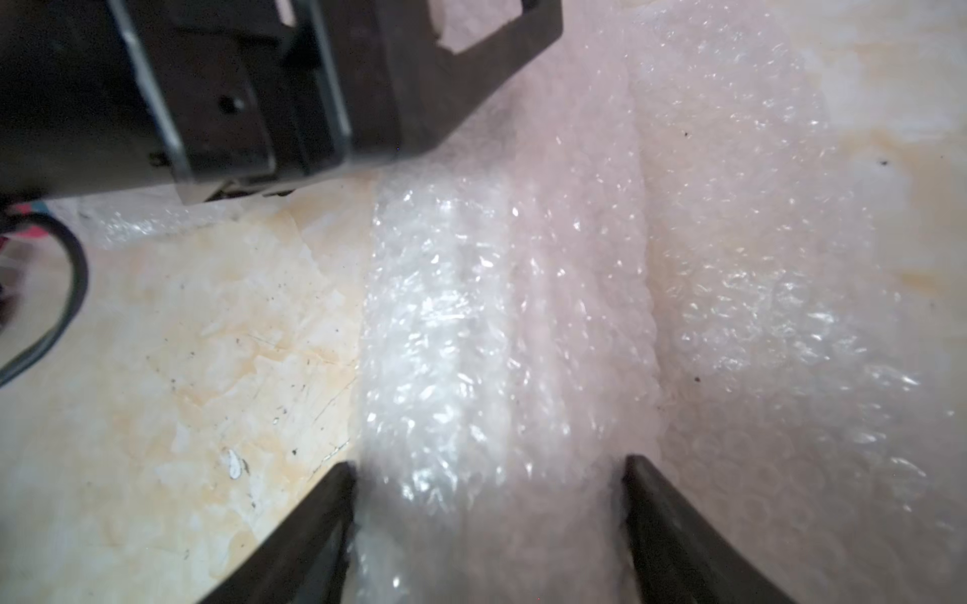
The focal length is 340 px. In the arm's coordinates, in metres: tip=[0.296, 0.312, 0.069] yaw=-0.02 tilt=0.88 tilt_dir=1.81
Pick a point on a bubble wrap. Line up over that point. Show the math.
Bubble wrap: at (814, 439)
Going straight down, the gripper lands at: (528, 473)
Error right in the picture ≈ 0.106 m
Error up in the picture ≈ 0.014 m
Picture right, in the arm's axes = (cos(yaw), sin(yaw)) = (cos(-0.02), sin(-0.02)) = (1.000, -0.020)
Picture up, in the arm's axes = (-sin(yaw), cos(yaw)) = (0.020, 1.000)
Move = error right × picture right + error up × picture up = 0.106 × (1.000, -0.020) + 0.014 × (0.020, 1.000) = (0.106, 0.012) m
New position = tip + move = (0.296, 0.312) + (0.106, 0.012) = (0.402, 0.324) m
Length of the move = √(0.106² + 0.012²) = 0.107 m
Lined up to begin with (within 0.02 m)? 0.107 ≥ 0.02, so no
